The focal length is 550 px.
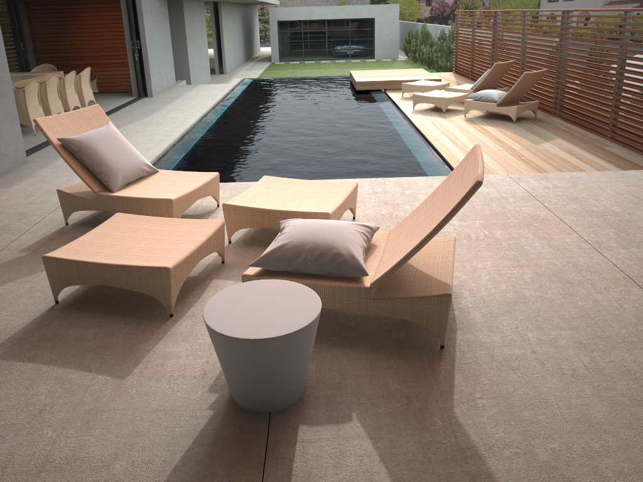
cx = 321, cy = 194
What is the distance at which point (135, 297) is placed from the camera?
10.3 feet

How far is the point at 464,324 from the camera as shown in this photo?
2.79 meters

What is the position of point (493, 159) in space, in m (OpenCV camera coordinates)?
(2.15, -0.43, 6.92)

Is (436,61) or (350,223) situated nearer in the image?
(350,223)

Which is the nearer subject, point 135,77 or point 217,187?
point 217,187

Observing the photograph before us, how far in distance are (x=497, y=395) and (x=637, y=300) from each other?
1.21 m

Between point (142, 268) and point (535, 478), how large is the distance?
6.59 ft

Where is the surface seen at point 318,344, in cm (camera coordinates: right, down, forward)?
(-1, 72, 265)

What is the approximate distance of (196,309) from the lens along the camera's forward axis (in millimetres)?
3002

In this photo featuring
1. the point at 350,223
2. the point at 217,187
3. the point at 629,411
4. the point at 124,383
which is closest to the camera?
the point at 629,411

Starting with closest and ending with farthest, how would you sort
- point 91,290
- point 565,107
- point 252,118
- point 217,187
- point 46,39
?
point 91,290 < point 217,187 < point 565,107 < point 252,118 < point 46,39

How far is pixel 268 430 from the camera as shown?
6.94 ft

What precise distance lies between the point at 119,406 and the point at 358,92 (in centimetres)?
1131

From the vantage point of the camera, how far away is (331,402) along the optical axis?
226cm

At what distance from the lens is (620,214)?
418 cm

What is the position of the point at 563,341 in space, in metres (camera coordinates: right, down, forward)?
(1.14, 0.69, 2.62)

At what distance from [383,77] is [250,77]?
32.8ft

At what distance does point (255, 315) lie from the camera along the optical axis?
216cm

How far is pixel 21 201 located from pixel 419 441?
4236mm

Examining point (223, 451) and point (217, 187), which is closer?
point (223, 451)

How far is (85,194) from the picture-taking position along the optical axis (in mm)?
4221

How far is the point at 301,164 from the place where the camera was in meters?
7.01

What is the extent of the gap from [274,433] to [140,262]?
126 centimetres
